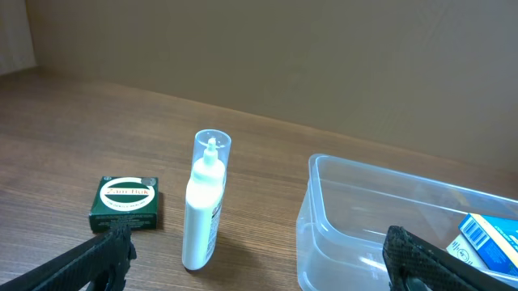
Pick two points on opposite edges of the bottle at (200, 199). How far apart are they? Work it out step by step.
Actual size ~ 2.9 cm
Opposite edges: (186, 197), (221, 203)
Size in the image = sqrt((221 - 186)**2 + (203 - 197)**2) = 36 px
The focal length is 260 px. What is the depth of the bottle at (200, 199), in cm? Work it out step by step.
Distance from the camera = focal length * actual size / size in the image = 260 * 2.9 / 36 = 20.9 cm
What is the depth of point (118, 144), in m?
0.410
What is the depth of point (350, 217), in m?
0.355
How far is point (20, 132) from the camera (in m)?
0.384
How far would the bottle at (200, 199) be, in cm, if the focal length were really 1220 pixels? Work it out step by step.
Distance from the camera = focal length * actual size / size in the image = 1220 * 2.9 / 36 = 98.3 cm
